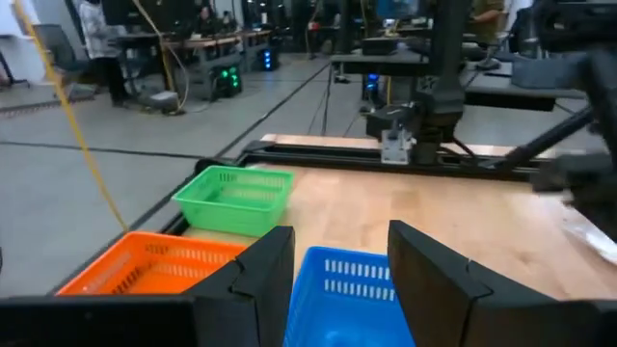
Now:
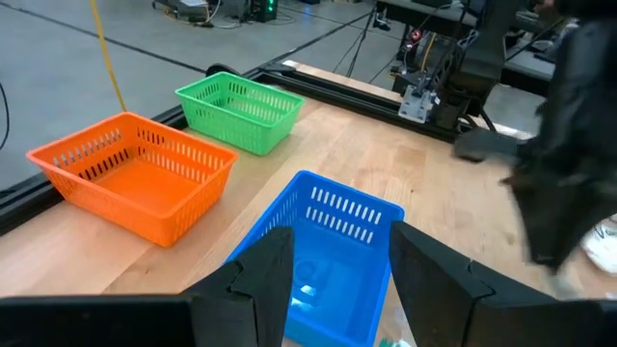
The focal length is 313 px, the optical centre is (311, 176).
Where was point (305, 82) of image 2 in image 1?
[287, 153]
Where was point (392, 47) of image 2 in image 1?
[356, 90]
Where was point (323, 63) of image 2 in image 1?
[297, 122]
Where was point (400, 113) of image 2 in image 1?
[383, 160]
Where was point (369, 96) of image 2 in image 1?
[351, 151]
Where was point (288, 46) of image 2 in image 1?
[259, 113]
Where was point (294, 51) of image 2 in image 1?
[266, 116]
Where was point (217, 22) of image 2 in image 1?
[188, 108]
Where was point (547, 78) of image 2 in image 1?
[503, 92]
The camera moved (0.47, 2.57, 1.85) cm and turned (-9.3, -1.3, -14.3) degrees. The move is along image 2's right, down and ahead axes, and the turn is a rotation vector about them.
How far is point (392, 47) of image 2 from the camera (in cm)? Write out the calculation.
Match in image 1: (356, 90)
Lens distortion: small
Corrected for the turn = (356, 90) rotated by (9.3, 1.3, 14.3) degrees = (394, 48)
Shift in x = 394 − 392 = 2 px, too small to triangulate
Depth by eye ≈ 425.8 cm
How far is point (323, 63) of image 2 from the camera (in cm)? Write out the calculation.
Match in image 1: (297, 122)
Lens distortion: small
Corrected for the turn = (297, 122) rotated by (9.3, 1.3, 14.3) degrees = (324, 67)
Shift in y = 67 − 63 = 4 px, too small to triangulate
Depth by eye ≈ 340.9 cm
